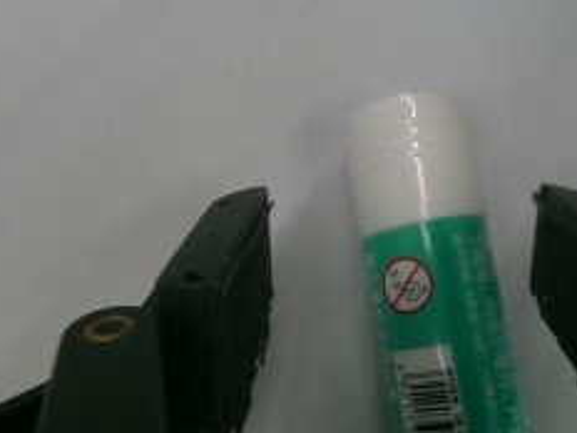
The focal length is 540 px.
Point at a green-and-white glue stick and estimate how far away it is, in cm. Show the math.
Position in the image: (458, 414)
Edges: (379, 311), (499, 288)
Apparent span = sqrt((499 - 379)^2 + (311 - 288)^2) = 122 px
Real span ≈ 2.2 cm
Depth = focal length * real span / apparent span = 540 * 2.2 / 122 = 9.7 cm
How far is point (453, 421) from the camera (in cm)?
9.1
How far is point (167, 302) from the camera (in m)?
0.067
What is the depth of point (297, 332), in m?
0.117
